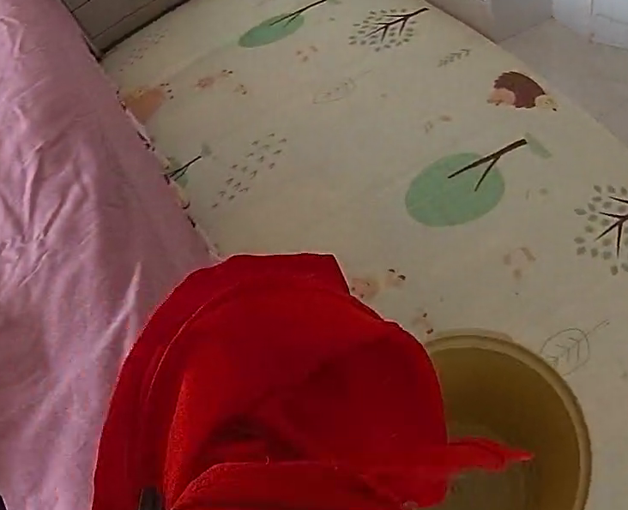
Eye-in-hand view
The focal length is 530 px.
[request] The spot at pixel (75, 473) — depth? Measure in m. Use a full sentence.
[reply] In camera coordinates, the spot at pixel (75, 473) has a depth of 0.312m.
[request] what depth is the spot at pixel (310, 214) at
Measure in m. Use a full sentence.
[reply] In camera coordinates, the spot at pixel (310, 214) has a depth of 1.047m.
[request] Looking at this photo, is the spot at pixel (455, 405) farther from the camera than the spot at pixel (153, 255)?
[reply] yes
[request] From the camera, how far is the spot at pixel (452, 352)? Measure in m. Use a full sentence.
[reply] Measured from the camera, the spot at pixel (452, 352) is 0.578m away.
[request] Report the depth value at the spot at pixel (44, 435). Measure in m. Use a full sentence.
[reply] Looking through the camera, the spot at pixel (44, 435) is about 0.334m away.
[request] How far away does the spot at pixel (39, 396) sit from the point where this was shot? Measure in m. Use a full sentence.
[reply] The spot at pixel (39, 396) sits 0.356m from the camera.
